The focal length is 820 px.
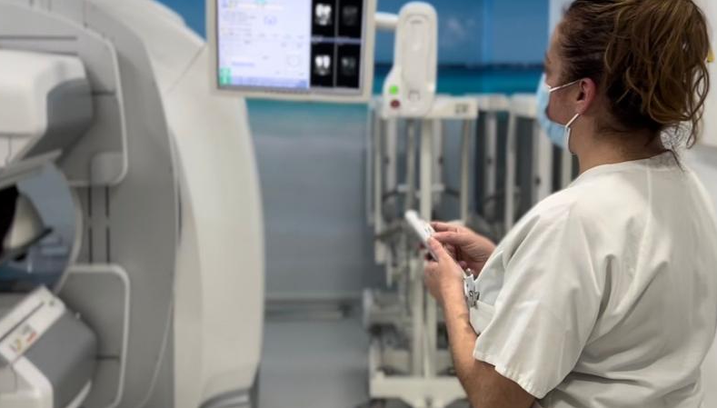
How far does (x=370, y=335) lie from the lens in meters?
3.90

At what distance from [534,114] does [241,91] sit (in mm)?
1144

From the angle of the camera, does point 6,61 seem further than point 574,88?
Yes

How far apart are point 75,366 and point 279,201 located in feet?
8.05

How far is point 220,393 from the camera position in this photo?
8.94 ft

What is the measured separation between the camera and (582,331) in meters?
1.06

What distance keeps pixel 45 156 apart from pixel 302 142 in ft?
8.18

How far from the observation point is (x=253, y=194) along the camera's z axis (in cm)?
269

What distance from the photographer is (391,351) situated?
3210mm

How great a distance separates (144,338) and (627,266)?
1737mm

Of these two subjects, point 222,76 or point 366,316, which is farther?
point 366,316

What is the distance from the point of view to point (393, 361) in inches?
125

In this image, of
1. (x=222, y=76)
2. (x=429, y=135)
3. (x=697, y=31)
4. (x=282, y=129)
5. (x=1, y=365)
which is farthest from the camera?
(x=282, y=129)

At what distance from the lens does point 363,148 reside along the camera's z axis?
15.0ft

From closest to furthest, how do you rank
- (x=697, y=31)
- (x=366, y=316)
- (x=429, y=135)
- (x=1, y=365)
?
(x=697, y=31), (x=1, y=365), (x=429, y=135), (x=366, y=316)

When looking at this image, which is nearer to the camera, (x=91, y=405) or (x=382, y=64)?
(x=91, y=405)

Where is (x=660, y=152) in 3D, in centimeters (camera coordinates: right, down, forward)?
(42, -7, 115)

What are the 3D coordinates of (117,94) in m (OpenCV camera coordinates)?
(-0.69, -0.31, 2.32)

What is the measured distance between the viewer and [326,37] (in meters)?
2.29

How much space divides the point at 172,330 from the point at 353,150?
7.14 feet

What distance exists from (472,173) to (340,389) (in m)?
1.57

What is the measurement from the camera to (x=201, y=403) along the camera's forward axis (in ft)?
8.81

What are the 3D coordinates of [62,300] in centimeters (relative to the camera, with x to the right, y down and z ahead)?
(-87, 28, 239)
